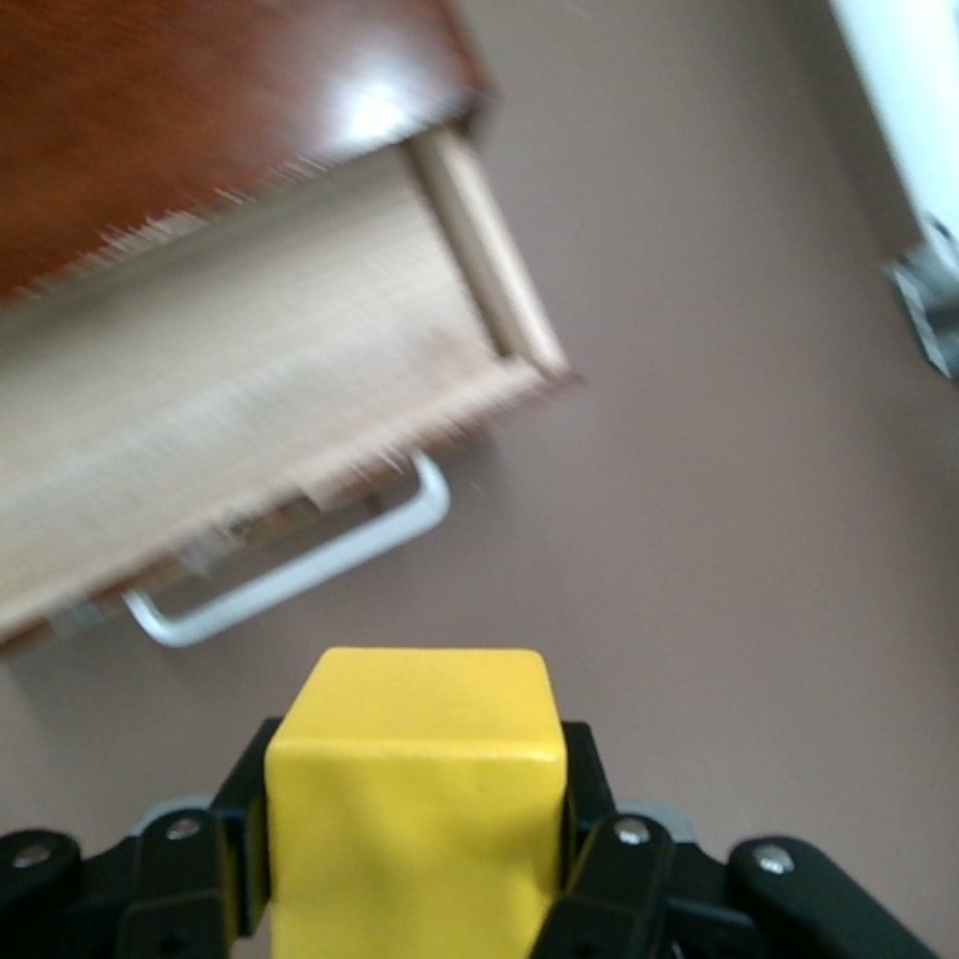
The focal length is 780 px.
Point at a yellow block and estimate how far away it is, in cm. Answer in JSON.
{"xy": [412, 760], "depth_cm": 12.3}
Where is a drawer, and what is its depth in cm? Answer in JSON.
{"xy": [266, 358], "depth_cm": 40.6}
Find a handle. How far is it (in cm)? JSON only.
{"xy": [426, 508], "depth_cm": 39.9}
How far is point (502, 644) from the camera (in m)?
0.560
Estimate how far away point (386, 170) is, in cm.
41.1
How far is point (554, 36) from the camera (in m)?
0.555
